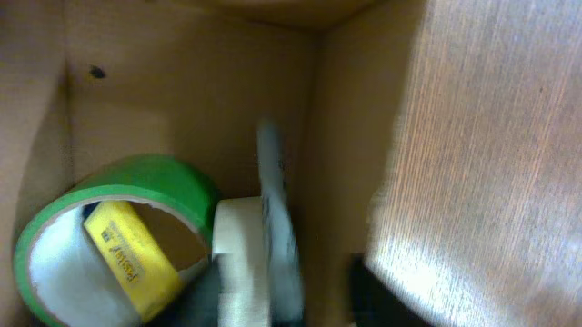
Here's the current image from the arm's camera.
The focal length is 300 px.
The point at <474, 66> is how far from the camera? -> 18.2cm
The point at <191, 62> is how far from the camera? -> 16.0cm
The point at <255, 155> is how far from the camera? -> 18.0cm
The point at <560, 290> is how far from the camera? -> 25.3cm
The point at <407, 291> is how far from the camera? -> 22.9cm
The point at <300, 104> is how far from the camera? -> 17.5cm
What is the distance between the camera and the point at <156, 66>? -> 15.8cm
